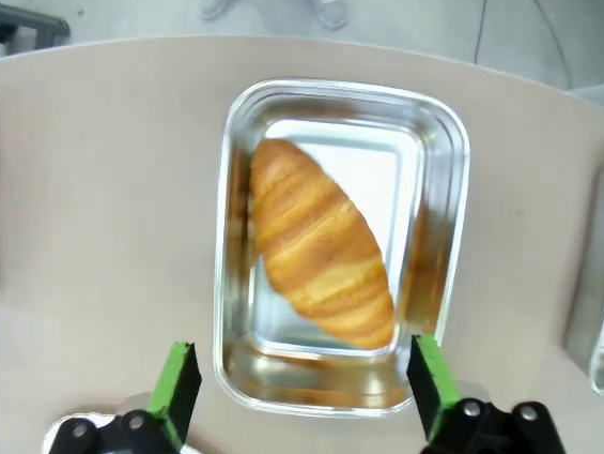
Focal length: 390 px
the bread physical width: 2.5 inches.
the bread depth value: 8.1 inches.
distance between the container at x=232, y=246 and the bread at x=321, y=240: 2.0 inches.
